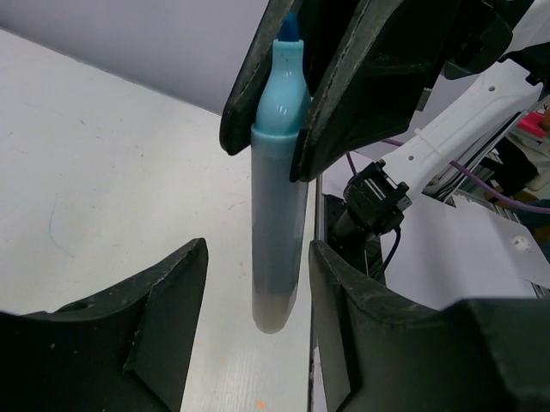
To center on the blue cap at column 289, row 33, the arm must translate right.
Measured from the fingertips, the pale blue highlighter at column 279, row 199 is 6.1cm away.
